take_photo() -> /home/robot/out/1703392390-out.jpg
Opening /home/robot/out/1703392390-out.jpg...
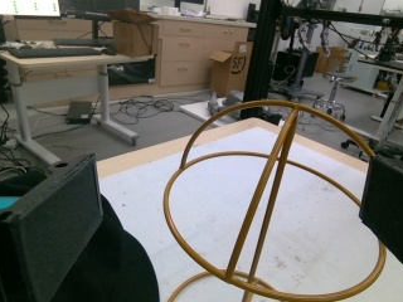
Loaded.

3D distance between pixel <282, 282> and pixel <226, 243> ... 93 mm
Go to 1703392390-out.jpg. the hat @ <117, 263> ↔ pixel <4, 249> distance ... 252 mm
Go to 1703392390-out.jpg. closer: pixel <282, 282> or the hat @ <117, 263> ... the hat @ <117, 263>
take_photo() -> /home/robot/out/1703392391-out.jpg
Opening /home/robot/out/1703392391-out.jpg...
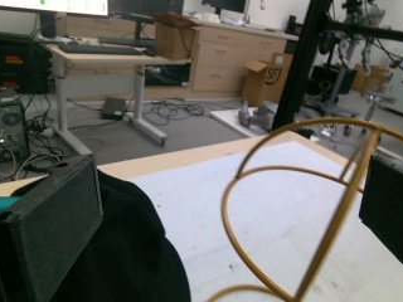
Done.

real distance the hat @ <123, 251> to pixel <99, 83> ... 1884 mm
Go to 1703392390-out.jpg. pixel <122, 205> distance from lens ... 455 mm
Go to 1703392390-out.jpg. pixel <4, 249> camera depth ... 48 mm
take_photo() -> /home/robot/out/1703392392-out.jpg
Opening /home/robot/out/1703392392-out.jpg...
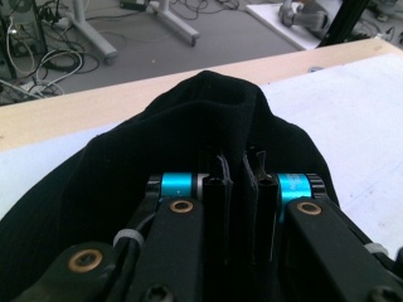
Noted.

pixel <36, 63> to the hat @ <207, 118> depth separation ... 1260 mm
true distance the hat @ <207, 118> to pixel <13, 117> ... 307 mm
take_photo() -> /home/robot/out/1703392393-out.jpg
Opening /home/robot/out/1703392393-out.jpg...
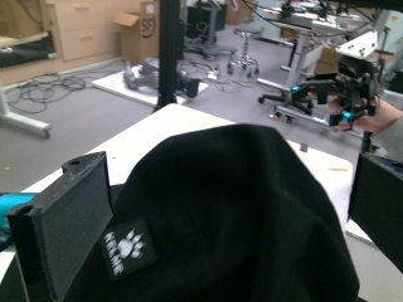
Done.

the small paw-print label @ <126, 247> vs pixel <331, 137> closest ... the small paw-print label @ <126, 247>
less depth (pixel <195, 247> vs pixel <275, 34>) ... pixel <195, 247>
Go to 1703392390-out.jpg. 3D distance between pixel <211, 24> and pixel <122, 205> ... 3164 mm
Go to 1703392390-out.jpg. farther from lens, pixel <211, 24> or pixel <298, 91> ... pixel <298, 91>
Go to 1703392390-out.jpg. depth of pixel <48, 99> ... 1814 mm
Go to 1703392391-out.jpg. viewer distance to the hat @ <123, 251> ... 241 mm
